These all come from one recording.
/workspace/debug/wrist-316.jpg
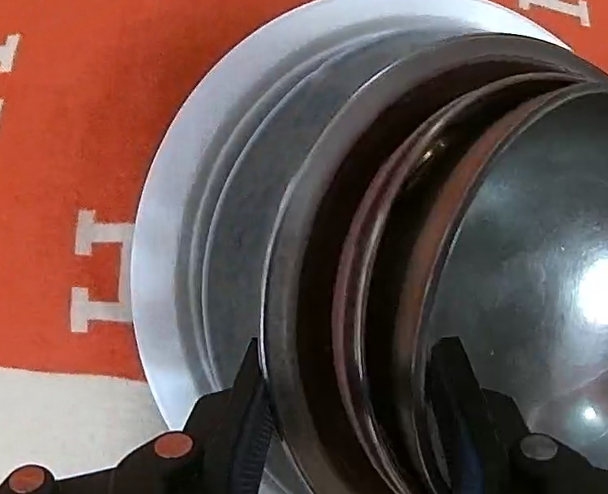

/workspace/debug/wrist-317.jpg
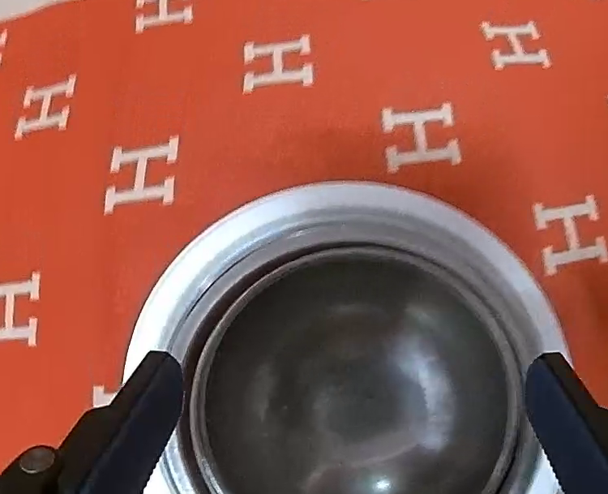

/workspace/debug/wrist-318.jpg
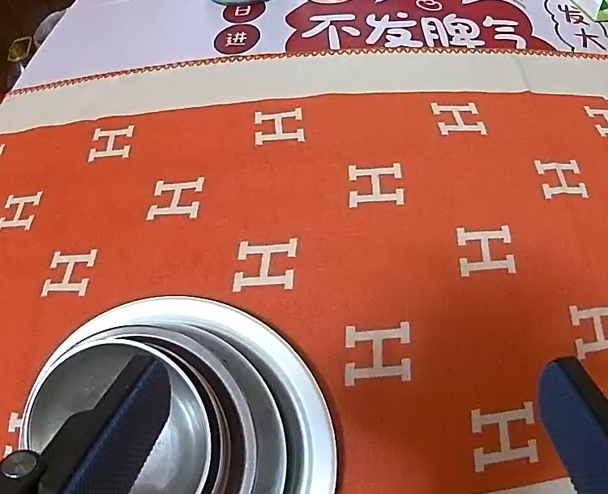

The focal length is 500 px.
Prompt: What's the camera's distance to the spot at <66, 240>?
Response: 41.6 centimetres

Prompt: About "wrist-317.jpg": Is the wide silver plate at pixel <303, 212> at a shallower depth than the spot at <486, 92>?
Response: Yes

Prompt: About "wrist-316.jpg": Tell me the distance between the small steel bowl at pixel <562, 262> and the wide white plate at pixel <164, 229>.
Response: 12.0 centimetres

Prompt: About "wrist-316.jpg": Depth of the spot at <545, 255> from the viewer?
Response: 12.5 centimetres

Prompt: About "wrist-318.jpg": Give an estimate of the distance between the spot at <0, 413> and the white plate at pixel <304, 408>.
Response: 24.9 centimetres

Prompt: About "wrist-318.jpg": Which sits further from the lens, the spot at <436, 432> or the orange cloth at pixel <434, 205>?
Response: The orange cloth at pixel <434, 205>

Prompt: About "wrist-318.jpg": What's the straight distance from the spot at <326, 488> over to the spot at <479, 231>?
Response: 23.4 centimetres

